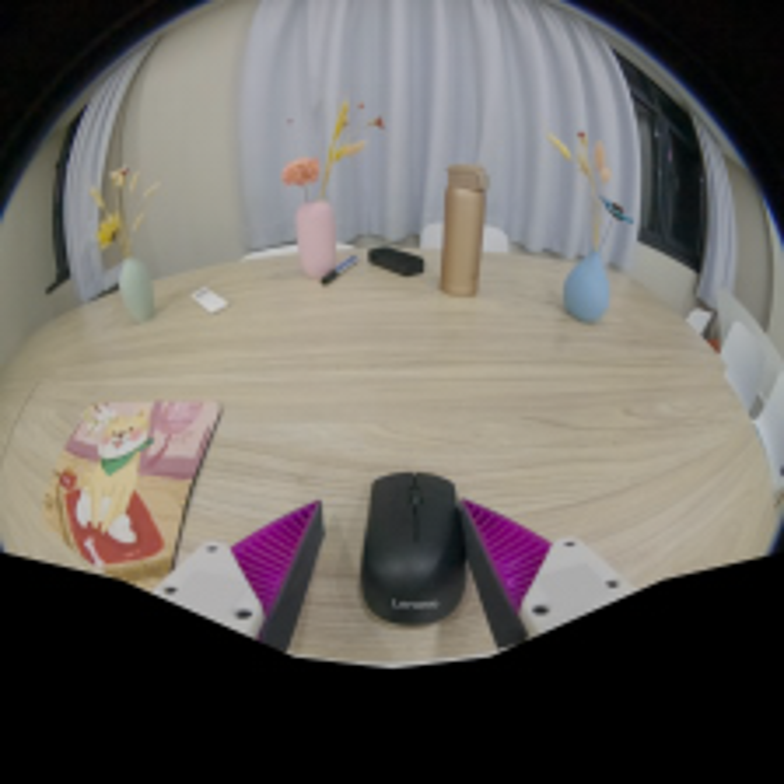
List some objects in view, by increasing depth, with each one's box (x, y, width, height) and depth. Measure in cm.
1. brown tumbler bottle: [441, 164, 49, 134]; 36.4 cm
2. orange flower: [280, 158, 38, 28]; 38.1 cm
3. blue vase: [564, 252, 45, 70]; 39.6 cm
4. pink vase: [298, 200, 38, 80]; 46.8 cm
5. small white box: [192, 287, 36, 25]; 47.6 cm
6. white chair: [420, 224, 91, 28]; 97.4 cm

